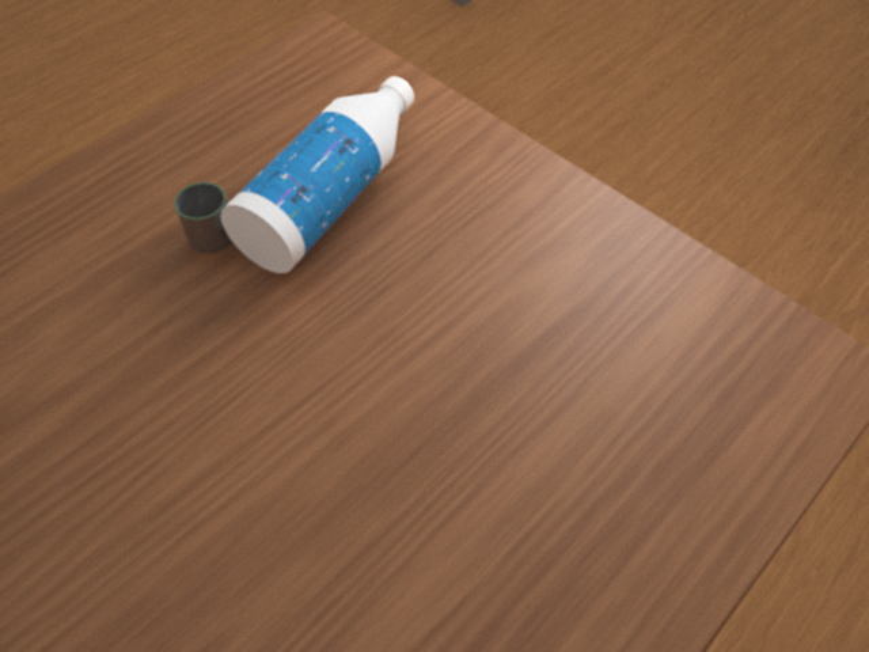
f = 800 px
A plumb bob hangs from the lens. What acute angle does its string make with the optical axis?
35 deg.
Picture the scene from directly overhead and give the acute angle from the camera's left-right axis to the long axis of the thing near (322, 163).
59 deg.
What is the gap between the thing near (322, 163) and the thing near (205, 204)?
4 millimetres.
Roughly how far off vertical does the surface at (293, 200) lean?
56 deg.
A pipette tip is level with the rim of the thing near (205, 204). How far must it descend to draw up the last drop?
34 millimetres.
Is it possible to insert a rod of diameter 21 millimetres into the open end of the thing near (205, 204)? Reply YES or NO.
YES.
